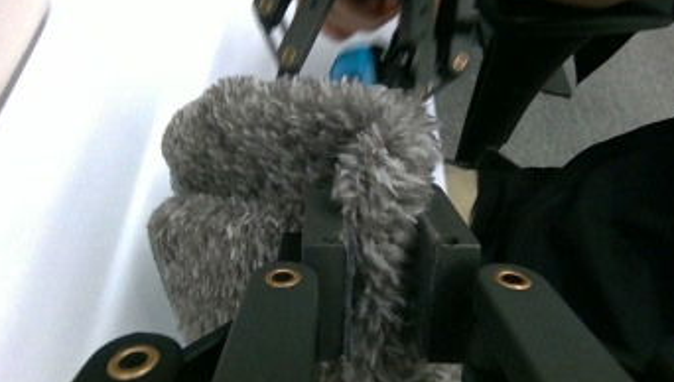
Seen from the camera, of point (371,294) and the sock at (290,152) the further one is the sock at (290,152).
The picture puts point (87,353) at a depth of 20.4 cm.
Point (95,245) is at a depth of 22.8 cm.
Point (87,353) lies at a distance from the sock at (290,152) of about 16.4 cm.
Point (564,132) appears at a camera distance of 130.2 cm.
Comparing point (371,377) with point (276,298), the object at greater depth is point (371,377).
